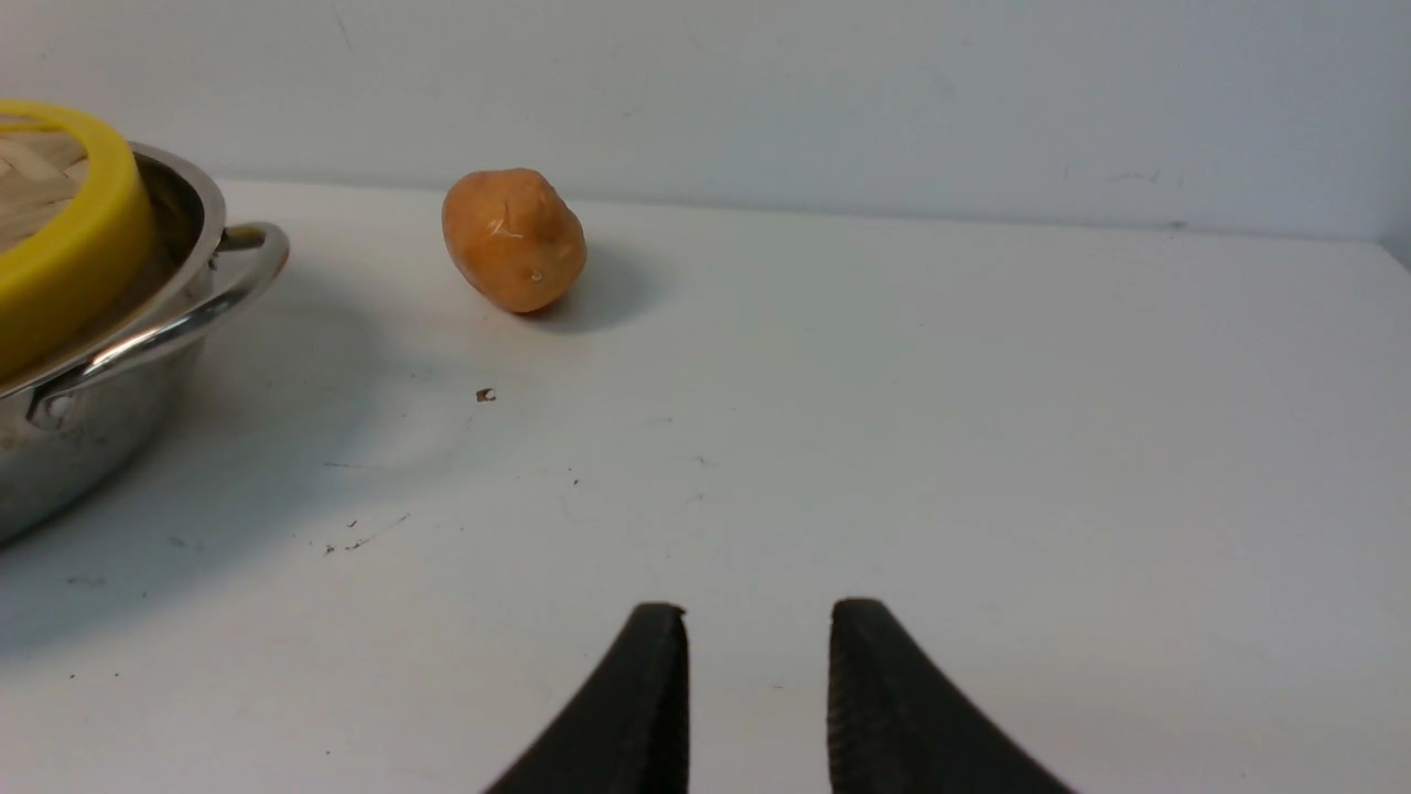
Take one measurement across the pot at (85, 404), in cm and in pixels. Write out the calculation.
Actual size ≈ 14.8 cm
Edge pixels: (28, 527), (218, 187)
Size in pixels = √((218 − 28)² + (527 − 187)²) = 389 px
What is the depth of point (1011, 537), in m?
0.358
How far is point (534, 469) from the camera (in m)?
0.388
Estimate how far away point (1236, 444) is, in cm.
40.5
